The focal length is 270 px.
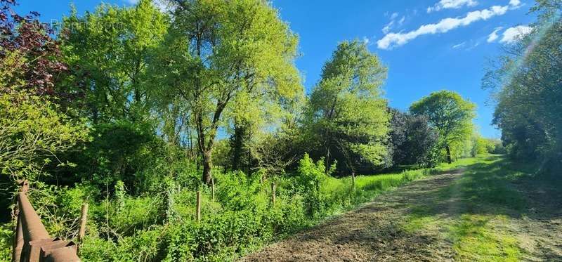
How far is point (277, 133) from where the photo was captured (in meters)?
19.8

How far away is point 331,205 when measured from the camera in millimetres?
10758

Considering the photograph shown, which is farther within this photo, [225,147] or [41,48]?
[225,147]

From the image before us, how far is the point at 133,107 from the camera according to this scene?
16000mm

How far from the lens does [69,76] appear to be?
43.5 feet

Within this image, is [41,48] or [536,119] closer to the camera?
[41,48]

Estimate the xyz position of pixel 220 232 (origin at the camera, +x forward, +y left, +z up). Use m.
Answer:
(6.45, 1.42, -2.40)

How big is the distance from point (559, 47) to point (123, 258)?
2158cm

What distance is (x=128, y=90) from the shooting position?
17.4m

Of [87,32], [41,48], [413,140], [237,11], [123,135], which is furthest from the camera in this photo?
[413,140]

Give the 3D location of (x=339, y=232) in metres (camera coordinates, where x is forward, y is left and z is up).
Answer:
(8.11, -1.75, -3.02)

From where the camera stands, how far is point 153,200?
7.58m

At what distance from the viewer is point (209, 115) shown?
15.3 metres

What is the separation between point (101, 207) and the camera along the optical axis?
819cm

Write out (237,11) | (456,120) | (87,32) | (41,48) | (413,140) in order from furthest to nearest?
(456,120), (413,140), (87,32), (237,11), (41,48)

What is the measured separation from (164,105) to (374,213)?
34.7ft

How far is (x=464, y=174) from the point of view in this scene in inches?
874

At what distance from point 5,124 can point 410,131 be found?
33.0m

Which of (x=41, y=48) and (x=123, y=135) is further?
(x=123, y=135)

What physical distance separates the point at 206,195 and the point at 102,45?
12898 millimetres

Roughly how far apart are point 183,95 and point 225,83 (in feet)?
6.96

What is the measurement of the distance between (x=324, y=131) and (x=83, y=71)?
16.7 m

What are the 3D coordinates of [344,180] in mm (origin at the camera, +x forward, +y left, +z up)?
(14391, -3365, -2640)
